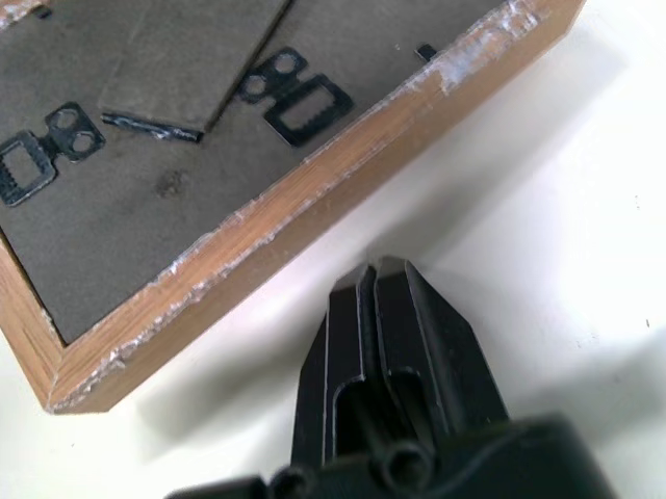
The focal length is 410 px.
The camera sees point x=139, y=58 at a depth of 11.2 cm.
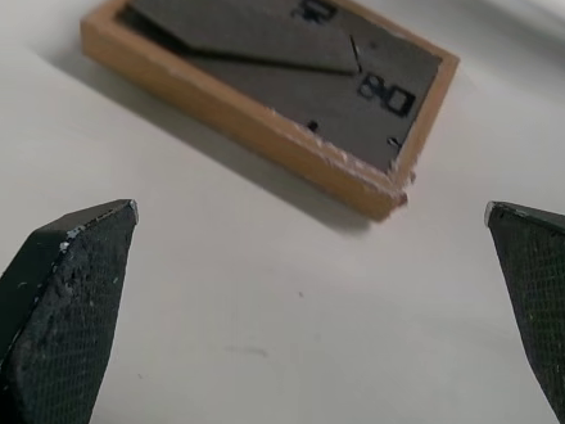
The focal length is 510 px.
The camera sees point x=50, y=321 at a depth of 6.4 cm.
